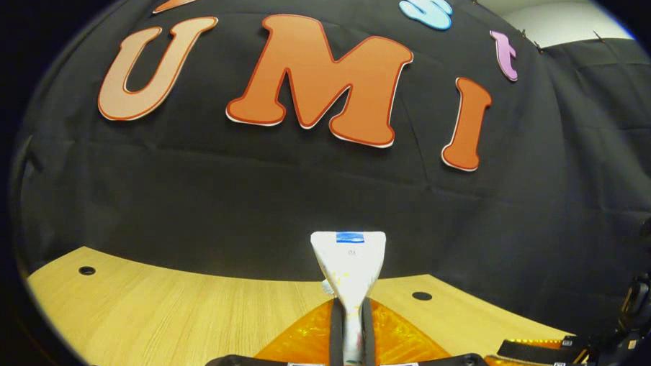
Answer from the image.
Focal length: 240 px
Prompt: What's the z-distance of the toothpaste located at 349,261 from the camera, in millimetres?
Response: 130 millimetres

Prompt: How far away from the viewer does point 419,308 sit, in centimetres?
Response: 44.8 centimetres

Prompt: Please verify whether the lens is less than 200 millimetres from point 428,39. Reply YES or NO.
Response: NO

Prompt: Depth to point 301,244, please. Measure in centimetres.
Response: 51.5 centimetres

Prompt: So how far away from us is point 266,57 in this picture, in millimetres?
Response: 409 millimetres

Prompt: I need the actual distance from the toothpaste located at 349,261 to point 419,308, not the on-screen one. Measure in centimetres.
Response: 48.1 centimetres

